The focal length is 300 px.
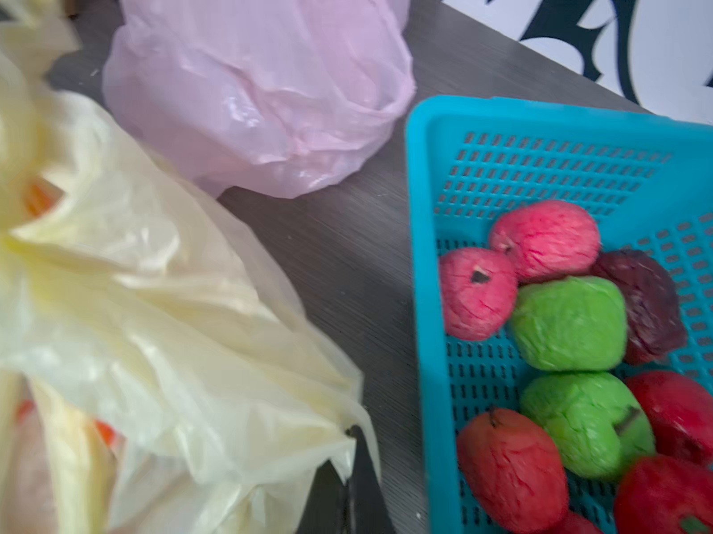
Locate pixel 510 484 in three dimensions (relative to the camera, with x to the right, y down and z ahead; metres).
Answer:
(0.087, 0.115, 0.169)

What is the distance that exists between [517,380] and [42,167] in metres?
0.290

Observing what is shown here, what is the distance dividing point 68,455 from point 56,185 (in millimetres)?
66

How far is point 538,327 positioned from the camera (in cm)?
21.1

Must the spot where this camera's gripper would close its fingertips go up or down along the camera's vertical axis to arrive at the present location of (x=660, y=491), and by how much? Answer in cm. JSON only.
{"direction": "down", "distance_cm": 5.7}

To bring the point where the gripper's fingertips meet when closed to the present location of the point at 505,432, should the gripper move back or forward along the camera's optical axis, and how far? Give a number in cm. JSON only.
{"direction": "forward", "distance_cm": 8.6}

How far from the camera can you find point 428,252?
0.509 feet

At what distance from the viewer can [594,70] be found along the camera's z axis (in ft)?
1.336

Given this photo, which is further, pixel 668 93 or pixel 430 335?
pixel 668 93

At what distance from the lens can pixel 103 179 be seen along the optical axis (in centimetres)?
7.2

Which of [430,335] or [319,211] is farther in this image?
[319,211]

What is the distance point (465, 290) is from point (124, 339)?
0.618ft

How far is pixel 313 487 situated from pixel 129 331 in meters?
0.051

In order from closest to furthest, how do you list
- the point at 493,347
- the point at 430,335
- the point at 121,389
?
the point at 121,389 < the point at 430,335 < the point at 493,347

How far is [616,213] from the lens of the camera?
26.8 cm

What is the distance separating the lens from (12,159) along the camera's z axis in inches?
2.79

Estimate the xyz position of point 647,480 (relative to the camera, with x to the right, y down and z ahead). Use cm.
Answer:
(15.6, 10.7, 16.2)

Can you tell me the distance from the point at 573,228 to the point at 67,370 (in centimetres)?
27.6

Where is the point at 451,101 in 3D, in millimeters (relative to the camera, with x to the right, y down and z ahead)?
(61, -99, 194)

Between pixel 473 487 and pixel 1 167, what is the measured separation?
0.243 m

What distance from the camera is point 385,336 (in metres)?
0.245

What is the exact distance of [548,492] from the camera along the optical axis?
0.549ft

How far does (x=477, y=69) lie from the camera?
381 mm

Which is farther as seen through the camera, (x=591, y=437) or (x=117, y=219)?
(x=591, y=437)

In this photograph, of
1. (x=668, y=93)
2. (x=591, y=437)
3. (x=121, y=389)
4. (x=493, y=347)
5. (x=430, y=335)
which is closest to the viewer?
(x=121, y=389)

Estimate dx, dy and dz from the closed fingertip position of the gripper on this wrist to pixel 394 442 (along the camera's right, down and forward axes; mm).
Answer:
(28, 69, 124)

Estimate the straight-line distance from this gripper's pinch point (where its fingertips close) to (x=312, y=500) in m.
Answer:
0.033
